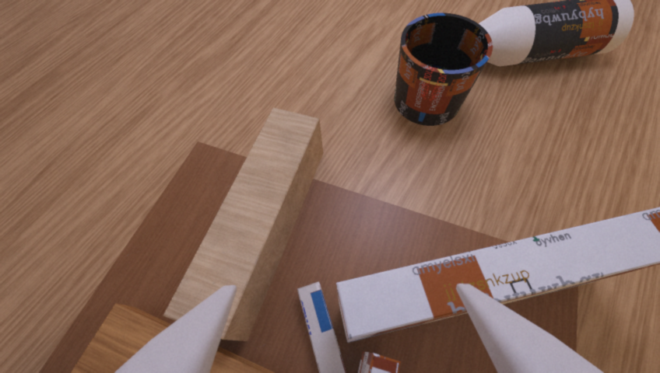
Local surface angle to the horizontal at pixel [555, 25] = 38°
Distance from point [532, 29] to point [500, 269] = 263 mm
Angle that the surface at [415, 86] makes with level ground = 87°
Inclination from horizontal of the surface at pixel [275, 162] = 0°
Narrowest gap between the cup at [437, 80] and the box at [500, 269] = 139 mm
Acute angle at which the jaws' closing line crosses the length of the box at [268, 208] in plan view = 71°
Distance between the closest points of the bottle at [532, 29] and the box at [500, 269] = 189 mm
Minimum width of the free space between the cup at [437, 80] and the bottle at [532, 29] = 11 mm
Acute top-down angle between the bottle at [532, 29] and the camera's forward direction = 87°
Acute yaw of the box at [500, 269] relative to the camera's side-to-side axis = 12°
